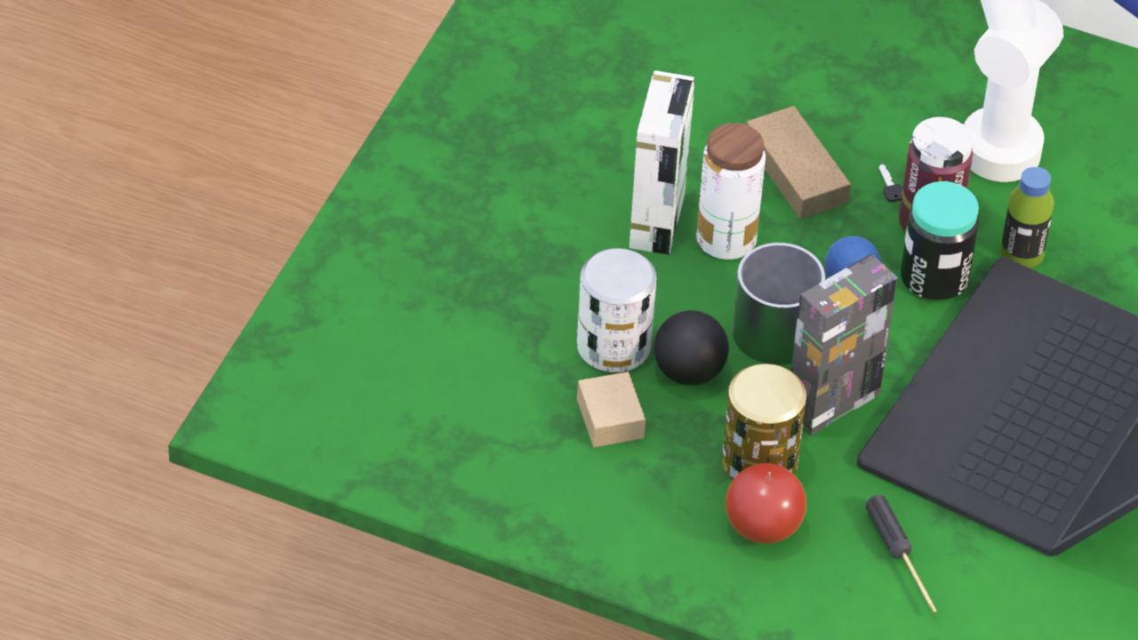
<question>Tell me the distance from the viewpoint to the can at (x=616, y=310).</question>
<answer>3.83 m</answer>
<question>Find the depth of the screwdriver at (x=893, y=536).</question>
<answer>3.75 m</answer>
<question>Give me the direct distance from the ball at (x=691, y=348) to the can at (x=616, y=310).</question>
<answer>0.08 m</answer>
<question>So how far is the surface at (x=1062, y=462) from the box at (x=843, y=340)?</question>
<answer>0.25 m</answer>
